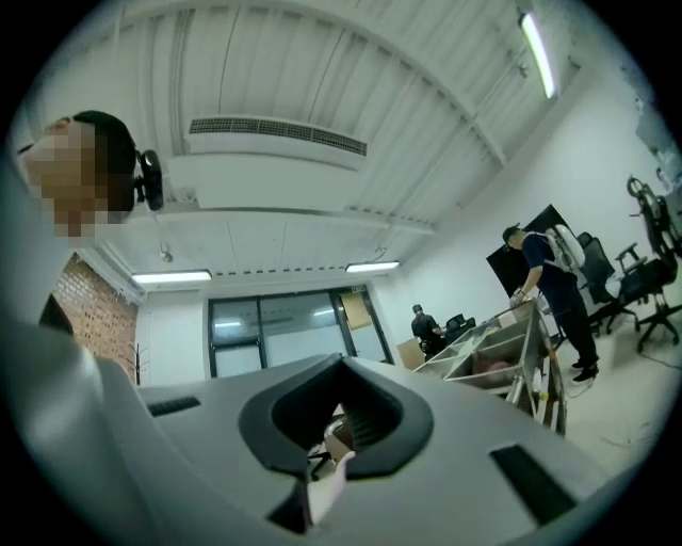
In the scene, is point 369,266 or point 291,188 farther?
point 369,266

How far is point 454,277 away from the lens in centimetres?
283.5

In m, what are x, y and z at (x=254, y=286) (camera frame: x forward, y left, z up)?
(2.872, 1.634, -0.282)

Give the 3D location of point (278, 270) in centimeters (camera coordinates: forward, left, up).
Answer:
(301.3, 118.0, 2.5)

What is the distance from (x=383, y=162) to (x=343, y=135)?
77.3 centimetres

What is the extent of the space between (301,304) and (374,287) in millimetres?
1754

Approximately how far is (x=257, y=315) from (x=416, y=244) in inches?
149.91

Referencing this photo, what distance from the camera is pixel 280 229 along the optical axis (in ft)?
7.049

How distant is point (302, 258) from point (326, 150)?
6.565 feet

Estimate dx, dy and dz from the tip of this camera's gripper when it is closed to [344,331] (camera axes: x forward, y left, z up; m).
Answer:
(3.243, -0.119, -1.229)

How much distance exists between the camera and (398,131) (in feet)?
4.468

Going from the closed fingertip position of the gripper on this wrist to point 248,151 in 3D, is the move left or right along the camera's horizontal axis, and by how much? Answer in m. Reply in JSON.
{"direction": "left", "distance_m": 0.695}

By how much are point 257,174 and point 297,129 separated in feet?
1.555

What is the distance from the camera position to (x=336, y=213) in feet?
6.562

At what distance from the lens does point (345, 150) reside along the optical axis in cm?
113.8

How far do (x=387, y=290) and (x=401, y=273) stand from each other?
61.4cm

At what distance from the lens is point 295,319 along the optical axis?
3.162 m

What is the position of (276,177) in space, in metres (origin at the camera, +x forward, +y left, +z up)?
(1.194, 0.529, 0.791)

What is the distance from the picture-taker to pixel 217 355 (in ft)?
7.515

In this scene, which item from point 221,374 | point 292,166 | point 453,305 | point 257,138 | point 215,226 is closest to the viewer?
point 257,138

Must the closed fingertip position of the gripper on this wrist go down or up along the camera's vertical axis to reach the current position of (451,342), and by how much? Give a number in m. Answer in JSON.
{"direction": "down", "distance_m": 0.855}

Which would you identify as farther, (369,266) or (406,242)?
(406,242)

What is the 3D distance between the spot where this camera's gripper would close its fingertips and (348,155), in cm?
148.9

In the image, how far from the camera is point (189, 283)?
2.270m

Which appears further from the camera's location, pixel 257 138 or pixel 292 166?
pixel 292 166

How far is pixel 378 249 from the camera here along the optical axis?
2746 mm

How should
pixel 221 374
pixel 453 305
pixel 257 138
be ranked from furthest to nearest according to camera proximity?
pixel 453 305
pixel 221 374
pixel 257 138
